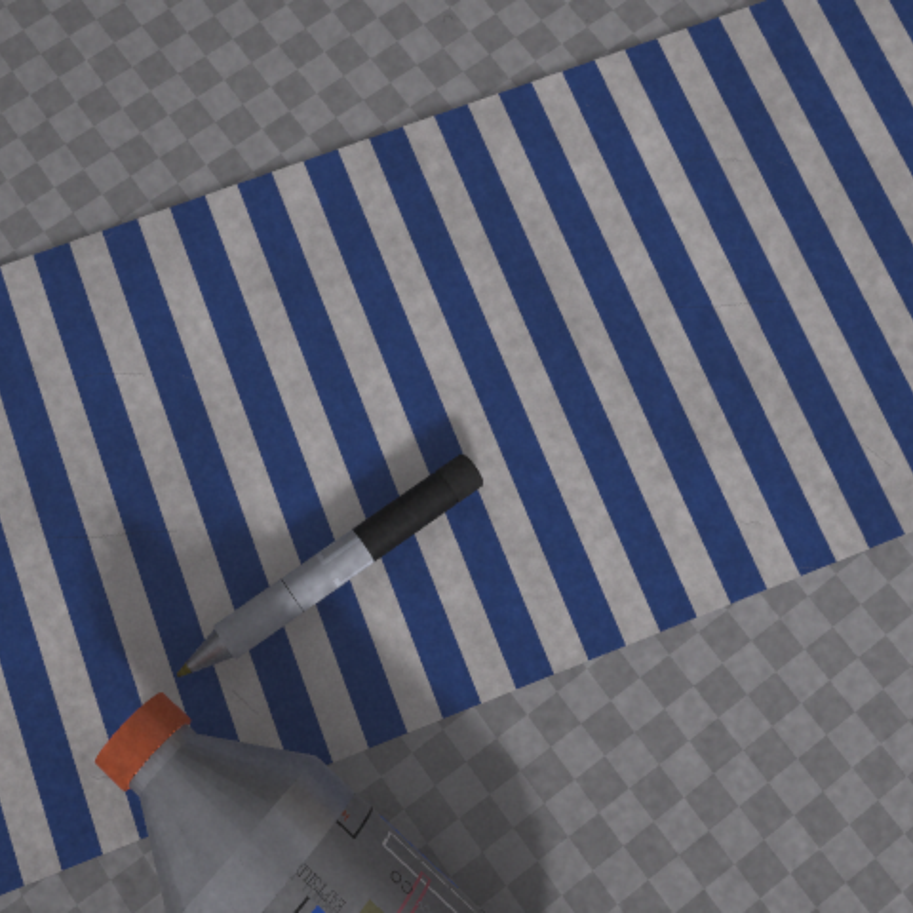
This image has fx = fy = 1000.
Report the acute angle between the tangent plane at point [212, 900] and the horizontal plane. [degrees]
Roughly 23 deg.

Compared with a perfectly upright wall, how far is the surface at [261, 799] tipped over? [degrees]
Roughly 47 deg.

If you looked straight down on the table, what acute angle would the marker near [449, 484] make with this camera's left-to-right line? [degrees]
Roughly 36 deg.

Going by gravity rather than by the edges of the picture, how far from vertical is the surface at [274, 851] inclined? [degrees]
Roughly 74 deg.

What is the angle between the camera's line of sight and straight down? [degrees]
Roughly 13 deg.

